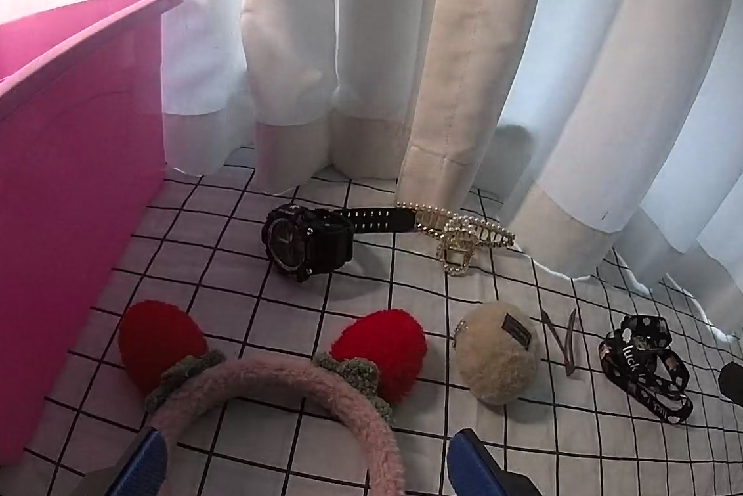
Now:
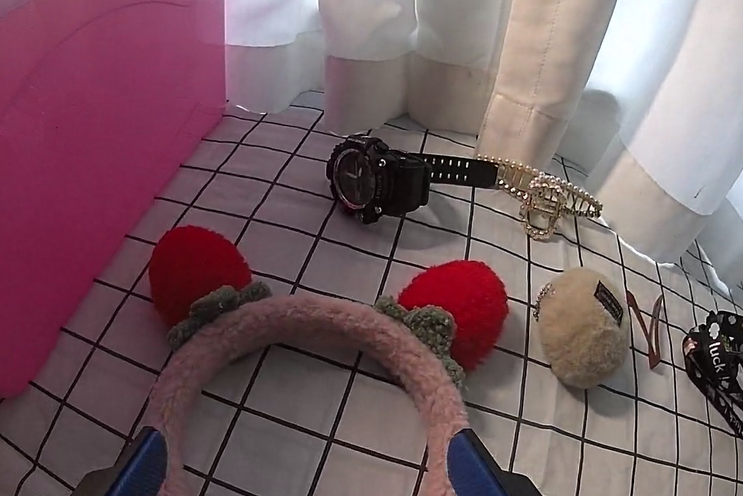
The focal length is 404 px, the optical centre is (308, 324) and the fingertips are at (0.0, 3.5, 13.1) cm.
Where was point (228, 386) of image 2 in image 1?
[198, 437]
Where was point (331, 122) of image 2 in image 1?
[262, 181]
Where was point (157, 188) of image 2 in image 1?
[113, 260]
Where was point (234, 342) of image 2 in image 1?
[200, 402]
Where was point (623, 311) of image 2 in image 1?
[531, 334]
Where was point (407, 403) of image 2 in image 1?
[347, 435]
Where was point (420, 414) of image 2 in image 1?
[359, 443]
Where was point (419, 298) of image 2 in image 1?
[348, 351]
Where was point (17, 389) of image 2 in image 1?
[15, 456]
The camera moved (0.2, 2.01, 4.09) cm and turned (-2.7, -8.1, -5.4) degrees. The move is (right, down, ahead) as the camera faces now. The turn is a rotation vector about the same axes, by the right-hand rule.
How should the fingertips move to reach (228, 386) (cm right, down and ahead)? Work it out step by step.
In image 1: (198, 437)
Lens distortion: too large to triangulate
Depth by eye ≈ 20.0 cm
Right of the camera = (x − centre x) × depth ÷ focal length = (228 − 308) × 20.0 ÷ 404 = -4.0 cm
Down from the camera = (y − centre y) × depth ÷ focal length = (386 − 324) × 20.0 ÷ 404 = 3.1 cm
From the fingertips = (right, down, depth) − fingertips = (-4.0, 3.1, 20.0) − (0.0, 3.5, 13.1) = (-4.0, -0.4, 6.9) cm
Between the fingers? no
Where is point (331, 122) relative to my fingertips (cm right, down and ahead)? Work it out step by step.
In image 1: (262, 181)
Lens distortion: too large to triangulate
Depth by eye ≈ 30.4 cm
Right of the camera ≈ 1.9 cm
Down from the camera ≈ -16.7 cm
From the fingertips = (right, down, depth) − fingertips = (1.9, -16.7, 30.4) − (0.0, 3.5, 13.1) = (1.9, -20.2, 17.3) cm
Between the fingers? no
